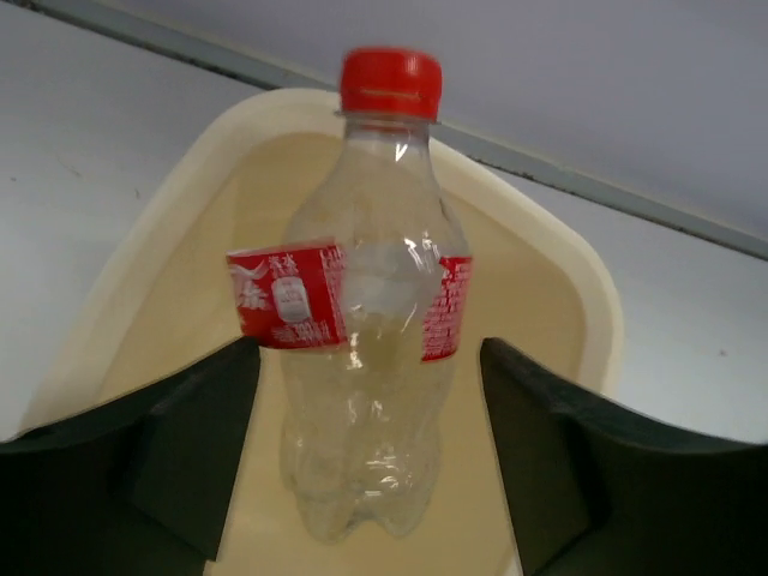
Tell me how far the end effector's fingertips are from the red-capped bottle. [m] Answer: About 0.016 m.
